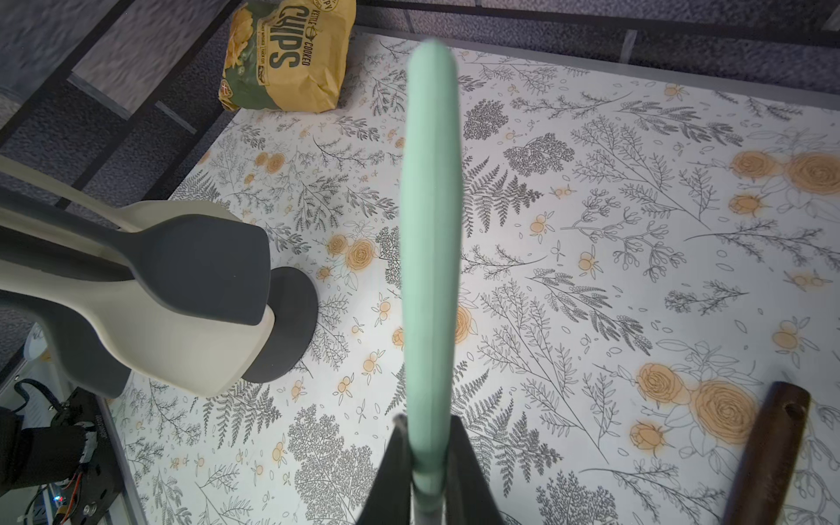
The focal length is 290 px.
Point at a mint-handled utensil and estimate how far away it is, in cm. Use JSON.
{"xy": [433, 183], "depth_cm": 5.0}
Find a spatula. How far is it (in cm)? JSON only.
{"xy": [199, 259], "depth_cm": 23.7}
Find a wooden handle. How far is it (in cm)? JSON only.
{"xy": [768, 462], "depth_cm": 18.6}
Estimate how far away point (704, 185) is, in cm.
27.0
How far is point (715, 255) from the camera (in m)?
0.248
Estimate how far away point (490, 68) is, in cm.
40.7
